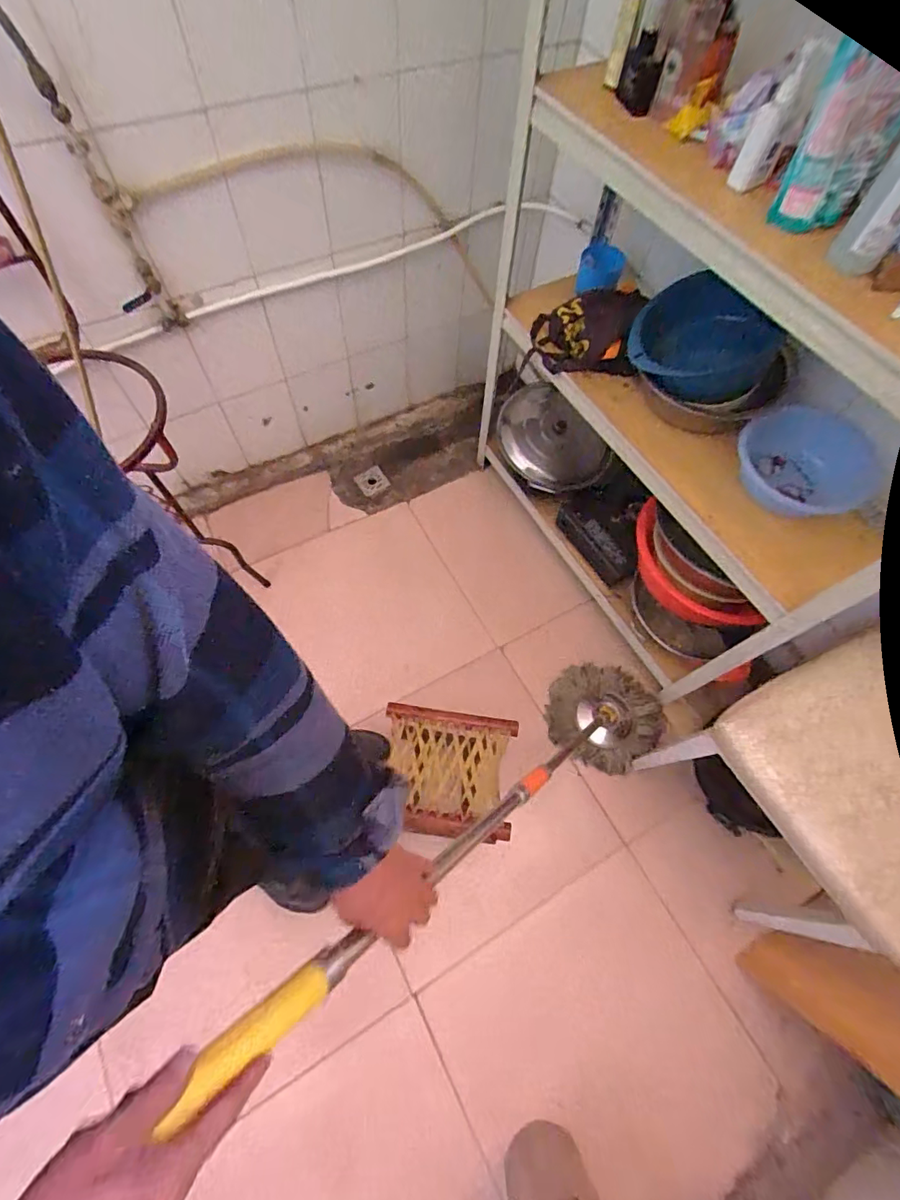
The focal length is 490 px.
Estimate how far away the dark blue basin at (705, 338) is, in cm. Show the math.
Edges: (648, 301), (754, 387)
Actual size ≈ 25.4 cm
Apparent size = sqrt((754 - 648)^2 + (387 - 301)^2) = 136 px
Depth = focal length * actual size / apparent size = 490 * 25.4 / 136 = 91.5 cm
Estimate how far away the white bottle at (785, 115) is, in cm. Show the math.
Edges: (820, 37), (742, 194)
Actual size ≈ 23.8 cm
Apparent size = sqrt((820 - 742)^2 + (194 - 37)^2) = 175 px
Depth = focal length * actual size / apparent size = 490 * 23.8 / 175 = 66.6 cm
